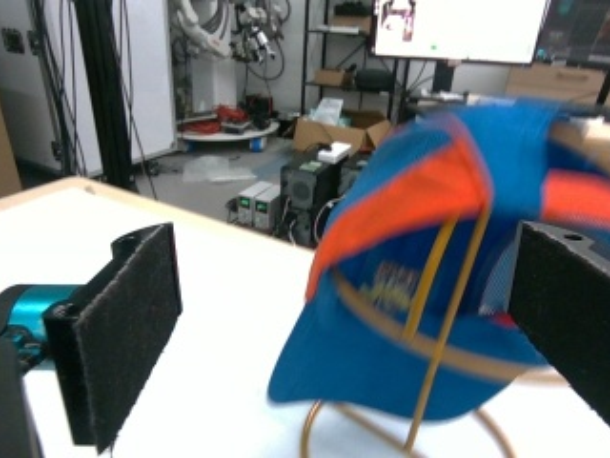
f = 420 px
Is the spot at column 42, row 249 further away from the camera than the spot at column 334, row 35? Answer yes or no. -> no
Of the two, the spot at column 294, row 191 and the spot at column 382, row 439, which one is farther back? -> the spot at column 294, row 191
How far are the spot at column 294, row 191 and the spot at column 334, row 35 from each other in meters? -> approximately 2.0 metres
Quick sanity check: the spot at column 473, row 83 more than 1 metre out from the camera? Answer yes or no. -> yes
